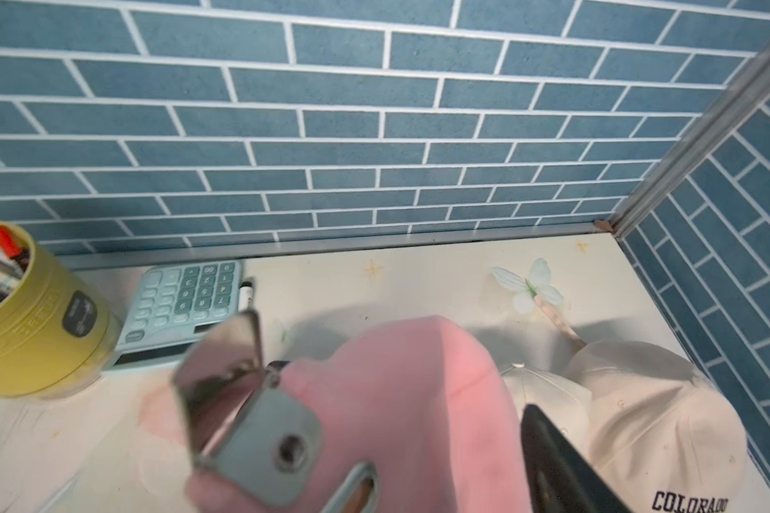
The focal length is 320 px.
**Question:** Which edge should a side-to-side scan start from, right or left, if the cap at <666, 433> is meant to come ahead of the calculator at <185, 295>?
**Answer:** right

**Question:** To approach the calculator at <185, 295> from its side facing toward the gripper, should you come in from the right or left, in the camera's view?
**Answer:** right

